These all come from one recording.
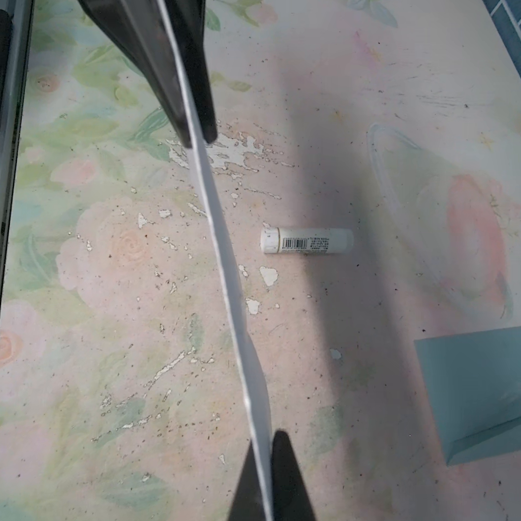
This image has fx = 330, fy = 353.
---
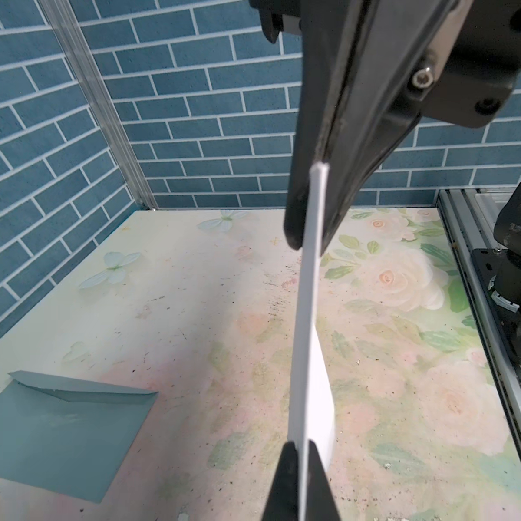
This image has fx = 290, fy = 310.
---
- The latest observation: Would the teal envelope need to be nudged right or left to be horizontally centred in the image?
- Right
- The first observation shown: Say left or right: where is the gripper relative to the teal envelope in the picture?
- Left
